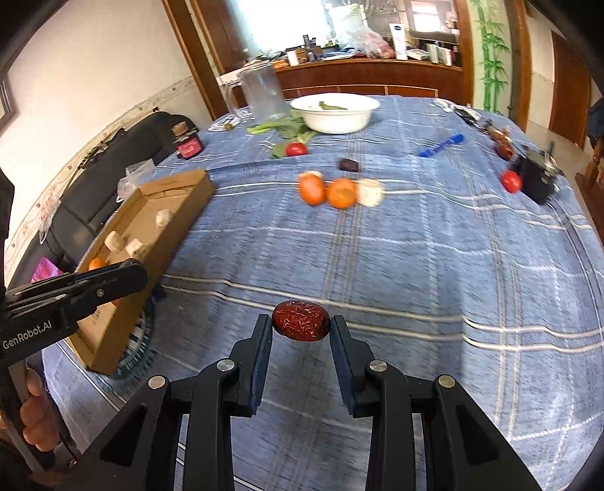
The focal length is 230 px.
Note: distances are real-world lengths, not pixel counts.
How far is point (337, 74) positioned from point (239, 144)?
63.9cm

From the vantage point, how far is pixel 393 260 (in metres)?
0.19

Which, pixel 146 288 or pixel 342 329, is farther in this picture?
pixel 146 288

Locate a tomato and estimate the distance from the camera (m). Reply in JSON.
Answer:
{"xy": [295, 149], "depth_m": 0.306}

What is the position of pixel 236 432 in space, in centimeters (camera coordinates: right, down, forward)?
(-4.5, 12.4, 12.9)

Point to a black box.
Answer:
(536, 178)

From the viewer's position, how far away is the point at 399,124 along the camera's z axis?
33.8 centimetres

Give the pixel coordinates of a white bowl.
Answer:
(334, 110)

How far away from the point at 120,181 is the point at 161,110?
0.87m

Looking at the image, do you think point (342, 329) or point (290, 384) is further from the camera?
point (290, 384)

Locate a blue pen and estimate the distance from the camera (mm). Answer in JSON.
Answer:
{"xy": [442, 144], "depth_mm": 274}

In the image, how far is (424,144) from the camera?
289 millimetres

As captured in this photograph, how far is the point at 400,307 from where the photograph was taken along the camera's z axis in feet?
0.53

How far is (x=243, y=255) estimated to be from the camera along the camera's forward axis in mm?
231

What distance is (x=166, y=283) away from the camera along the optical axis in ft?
0.78

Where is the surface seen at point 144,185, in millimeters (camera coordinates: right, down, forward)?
(-299, -145, 359)

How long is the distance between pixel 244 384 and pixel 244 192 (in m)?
0.27

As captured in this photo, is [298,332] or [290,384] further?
[290,384]

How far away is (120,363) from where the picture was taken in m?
0.18

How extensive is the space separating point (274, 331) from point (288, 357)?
0.03m

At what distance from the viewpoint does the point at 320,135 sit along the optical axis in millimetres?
360

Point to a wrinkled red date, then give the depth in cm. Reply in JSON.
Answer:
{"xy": [301, 320], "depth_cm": 11.2}

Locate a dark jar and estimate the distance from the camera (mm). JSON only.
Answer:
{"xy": [188, 144], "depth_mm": 440}
